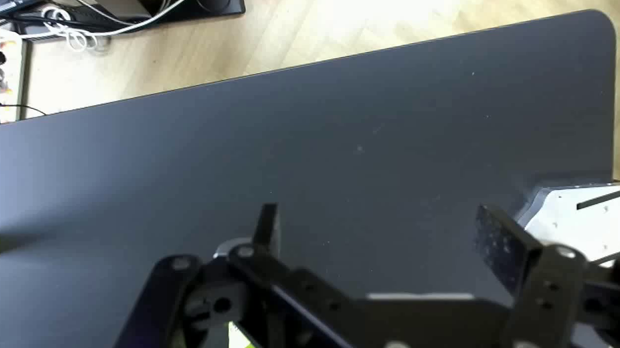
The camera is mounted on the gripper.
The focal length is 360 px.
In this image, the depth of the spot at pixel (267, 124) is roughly 0.453 m.
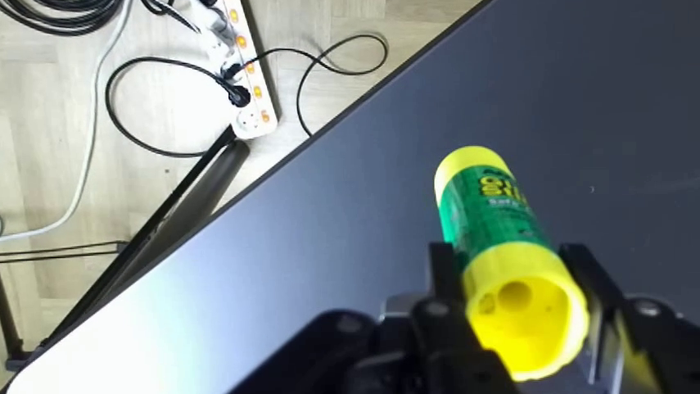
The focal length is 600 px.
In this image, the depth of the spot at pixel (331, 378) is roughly 0.104 m.
